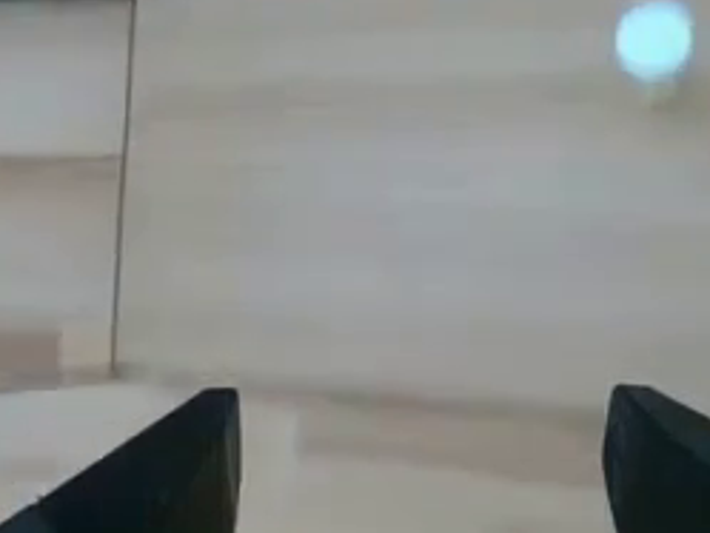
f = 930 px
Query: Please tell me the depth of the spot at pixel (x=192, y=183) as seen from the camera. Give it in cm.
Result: Approx. 45.2 centimeters
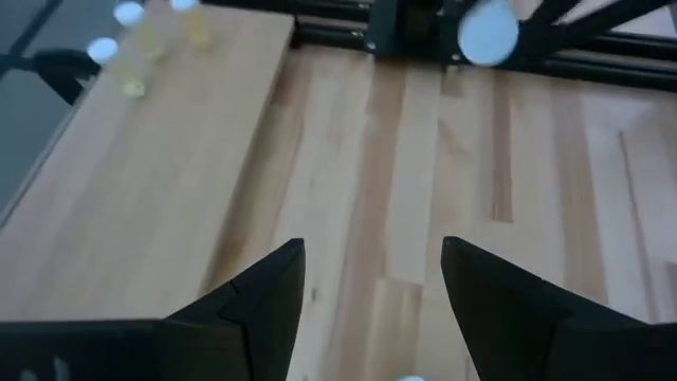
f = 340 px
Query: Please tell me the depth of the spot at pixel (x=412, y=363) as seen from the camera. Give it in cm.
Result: Approx. 30.5 centimeters
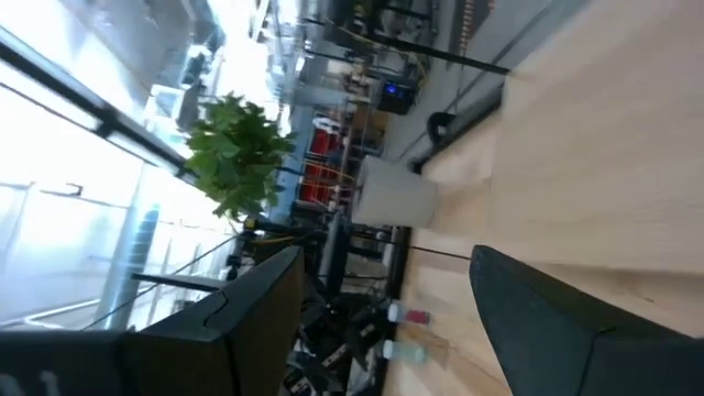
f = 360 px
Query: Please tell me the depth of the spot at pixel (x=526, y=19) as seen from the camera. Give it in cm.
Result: Approx. 214.1 centimeters
